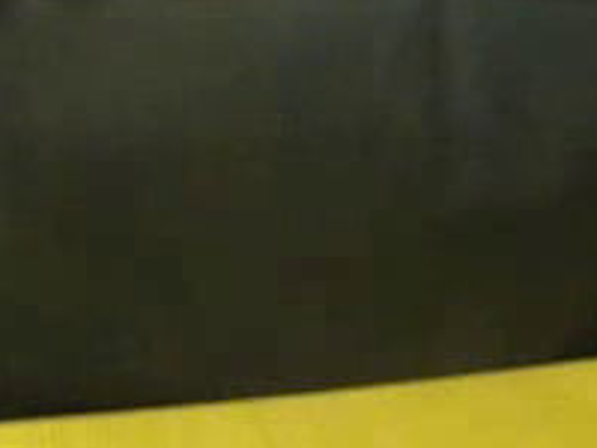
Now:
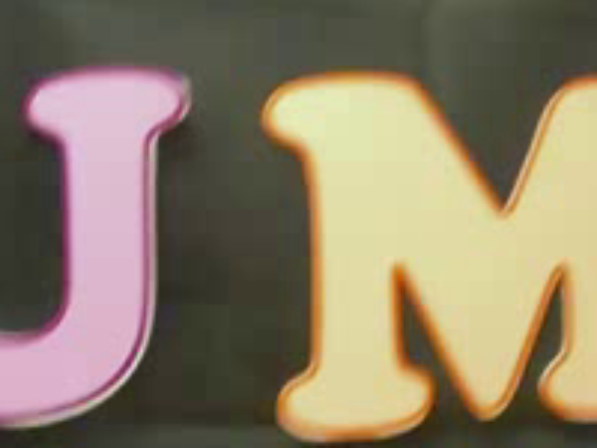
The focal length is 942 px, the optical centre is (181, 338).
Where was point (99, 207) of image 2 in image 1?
out of view
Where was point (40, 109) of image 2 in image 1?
out of view
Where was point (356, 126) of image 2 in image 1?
out of view
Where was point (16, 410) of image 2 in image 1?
out of view
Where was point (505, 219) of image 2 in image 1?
out of view
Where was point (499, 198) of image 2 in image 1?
out of view
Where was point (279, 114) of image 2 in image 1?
out of view
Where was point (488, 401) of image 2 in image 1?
out of view
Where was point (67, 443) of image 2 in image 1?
out of view
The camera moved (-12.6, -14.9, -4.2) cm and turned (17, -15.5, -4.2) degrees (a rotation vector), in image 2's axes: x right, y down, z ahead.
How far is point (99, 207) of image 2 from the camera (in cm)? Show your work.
Same point in image 1: out of view, so can't triangulate
Estimated depth: about 68.5 cm
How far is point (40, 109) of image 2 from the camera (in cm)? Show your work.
Same point in image 1: out of view, so can't triangulate
Estimated depth: about 68.7 cm
